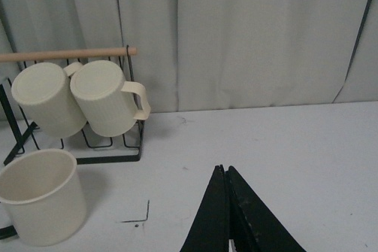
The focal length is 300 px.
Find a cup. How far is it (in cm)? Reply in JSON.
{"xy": [41, 198], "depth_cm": 32.9}
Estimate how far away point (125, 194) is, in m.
0.449
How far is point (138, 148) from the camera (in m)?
0.532
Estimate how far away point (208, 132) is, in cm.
58.0
